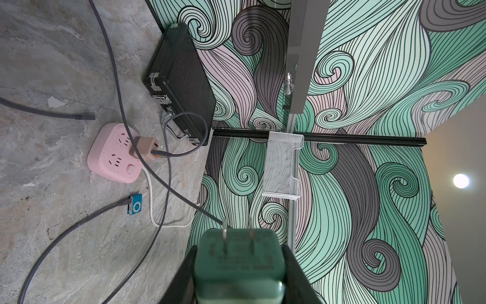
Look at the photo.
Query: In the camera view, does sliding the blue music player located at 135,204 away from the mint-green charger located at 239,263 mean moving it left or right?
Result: left
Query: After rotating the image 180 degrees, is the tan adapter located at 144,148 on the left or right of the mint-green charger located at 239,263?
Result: right
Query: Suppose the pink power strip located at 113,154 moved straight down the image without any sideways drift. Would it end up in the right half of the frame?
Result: no
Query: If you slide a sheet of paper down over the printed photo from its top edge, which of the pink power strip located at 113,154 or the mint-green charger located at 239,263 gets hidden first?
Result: the pink power strip
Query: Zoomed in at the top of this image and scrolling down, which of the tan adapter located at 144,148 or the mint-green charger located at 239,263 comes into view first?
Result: the tan adapter
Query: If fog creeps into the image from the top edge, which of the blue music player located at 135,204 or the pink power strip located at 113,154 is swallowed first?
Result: the pink power strip
